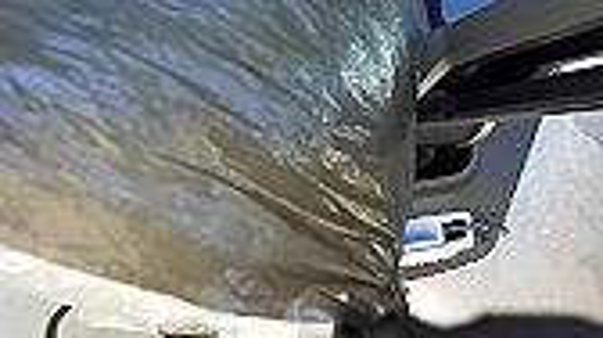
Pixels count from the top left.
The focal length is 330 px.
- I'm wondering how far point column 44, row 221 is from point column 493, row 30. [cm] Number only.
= 25.9
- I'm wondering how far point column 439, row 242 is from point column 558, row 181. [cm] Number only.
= 87.5
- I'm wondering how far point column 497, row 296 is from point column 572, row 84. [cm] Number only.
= 106.6
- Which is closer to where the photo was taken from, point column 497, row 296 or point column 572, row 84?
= point column 572, row 84
